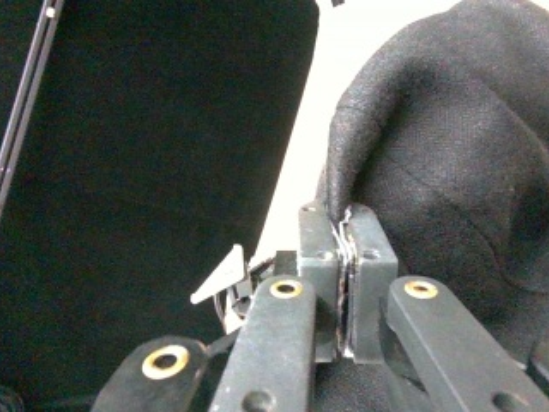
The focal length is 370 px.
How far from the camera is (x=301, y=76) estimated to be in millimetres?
1412

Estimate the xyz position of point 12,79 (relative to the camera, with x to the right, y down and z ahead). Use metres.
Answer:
(-0.645, -0.313, 0.964)

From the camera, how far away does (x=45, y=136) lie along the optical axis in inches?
40.87

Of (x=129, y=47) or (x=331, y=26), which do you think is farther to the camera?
(x=129, y=47)

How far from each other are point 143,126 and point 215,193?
323 mm

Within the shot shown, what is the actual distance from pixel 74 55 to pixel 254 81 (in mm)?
550

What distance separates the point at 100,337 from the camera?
1277 mm

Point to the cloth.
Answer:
[488,145]

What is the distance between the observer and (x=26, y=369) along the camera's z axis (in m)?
1.187

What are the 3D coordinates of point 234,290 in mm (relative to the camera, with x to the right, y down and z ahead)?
(-51, 111, 492)

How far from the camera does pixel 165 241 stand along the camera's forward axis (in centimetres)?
129.1

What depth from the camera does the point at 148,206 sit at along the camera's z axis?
4.047 feet

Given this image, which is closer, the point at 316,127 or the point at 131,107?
the point at 316,127

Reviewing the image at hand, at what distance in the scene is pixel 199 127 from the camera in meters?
1.255

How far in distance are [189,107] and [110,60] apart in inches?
9.99

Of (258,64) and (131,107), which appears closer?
(131,107)

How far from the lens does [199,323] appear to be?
1437 millimetres

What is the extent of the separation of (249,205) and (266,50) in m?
0.558
